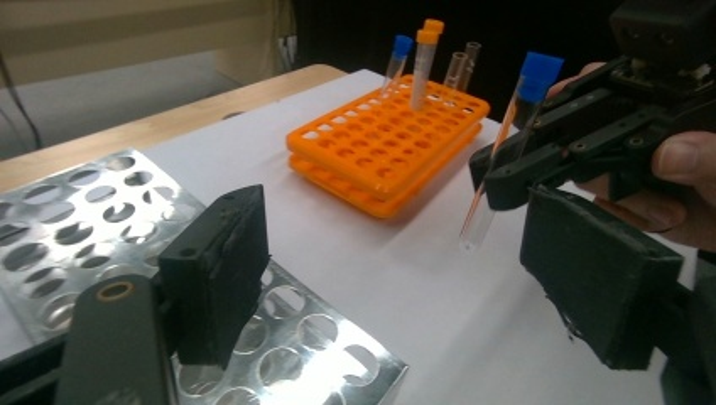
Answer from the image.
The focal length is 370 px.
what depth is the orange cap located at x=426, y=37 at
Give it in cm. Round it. Approximately 38 centimetres.
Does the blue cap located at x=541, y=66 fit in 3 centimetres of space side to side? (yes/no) Yes.
